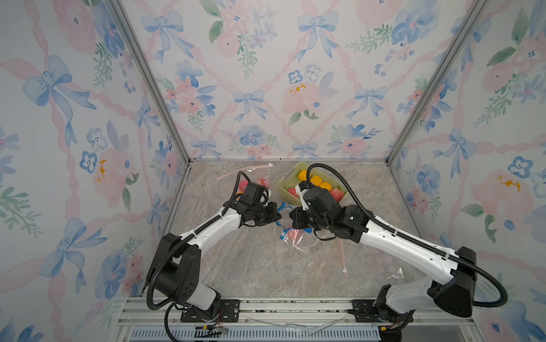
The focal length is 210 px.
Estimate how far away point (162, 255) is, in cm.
45.0
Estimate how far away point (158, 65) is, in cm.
85.9
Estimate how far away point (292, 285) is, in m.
0.81
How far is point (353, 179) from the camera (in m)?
1.14
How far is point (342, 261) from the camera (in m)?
0.86
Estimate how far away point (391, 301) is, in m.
0.62
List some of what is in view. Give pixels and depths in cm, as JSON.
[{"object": "yellow peach", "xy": [325, 185], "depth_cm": 104.1}, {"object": "pink peach green leaf", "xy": [295, 234], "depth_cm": 75.6}, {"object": "blue zipper clear bag", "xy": [296, 238], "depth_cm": 76.0}, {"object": "pink peach", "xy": [244, 183], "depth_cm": 97.0}, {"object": "pink peach", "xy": [291, 191], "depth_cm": 100.7}, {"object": "pink peach", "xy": [338, 195], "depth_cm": 100.1}]
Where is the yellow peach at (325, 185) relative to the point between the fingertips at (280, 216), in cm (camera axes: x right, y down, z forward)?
22.4, -12.2, 18.1
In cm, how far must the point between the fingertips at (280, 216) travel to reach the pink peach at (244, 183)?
23.9
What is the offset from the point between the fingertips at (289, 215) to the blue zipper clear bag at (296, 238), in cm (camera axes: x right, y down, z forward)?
2.5, 8.4, 1.2
